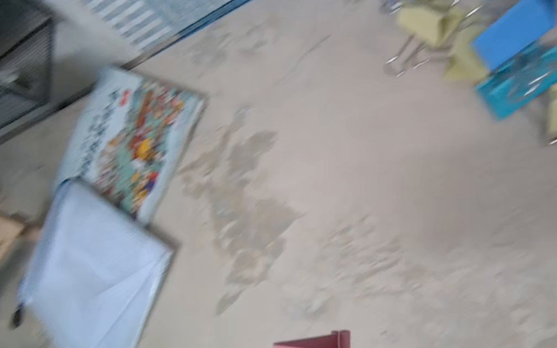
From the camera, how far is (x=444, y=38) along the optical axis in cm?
31.0

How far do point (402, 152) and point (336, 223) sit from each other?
3.17 inches

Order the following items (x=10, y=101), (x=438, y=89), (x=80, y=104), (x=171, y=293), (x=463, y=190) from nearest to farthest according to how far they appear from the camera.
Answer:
(x=463, y=190), (x=438, y=89), (x=171, y=293), (x=10, y=101), (x=80, y=104)

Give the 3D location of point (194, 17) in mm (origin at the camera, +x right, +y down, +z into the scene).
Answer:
(-105, -193, 563)

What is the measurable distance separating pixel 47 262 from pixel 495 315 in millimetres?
552

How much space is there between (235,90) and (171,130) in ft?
0.298

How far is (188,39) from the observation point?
21.35 inches

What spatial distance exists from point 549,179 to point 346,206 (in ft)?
0.513

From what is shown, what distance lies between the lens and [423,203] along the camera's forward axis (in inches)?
10.85

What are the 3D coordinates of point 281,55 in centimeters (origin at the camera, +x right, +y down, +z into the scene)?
(0.8, -11.9, 43.1)

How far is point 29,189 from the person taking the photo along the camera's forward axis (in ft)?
2.188

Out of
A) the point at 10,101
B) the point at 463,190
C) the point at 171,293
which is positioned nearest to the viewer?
the point at 463,190

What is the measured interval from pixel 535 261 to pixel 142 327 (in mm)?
380

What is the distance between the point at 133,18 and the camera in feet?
1.876

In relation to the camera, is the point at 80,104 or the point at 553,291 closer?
the point at 553,291

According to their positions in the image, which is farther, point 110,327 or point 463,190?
point 110,327

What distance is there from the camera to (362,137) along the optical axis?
33.2cm

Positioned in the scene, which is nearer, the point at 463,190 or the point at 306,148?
the point at 463,190

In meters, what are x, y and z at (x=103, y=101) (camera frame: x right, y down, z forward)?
(-0.236, -0.089, 0.592)

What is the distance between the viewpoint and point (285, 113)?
398 mm

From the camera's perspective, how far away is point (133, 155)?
51.5 centimetres

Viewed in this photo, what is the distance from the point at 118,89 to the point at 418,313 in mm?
495

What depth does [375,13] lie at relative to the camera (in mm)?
373
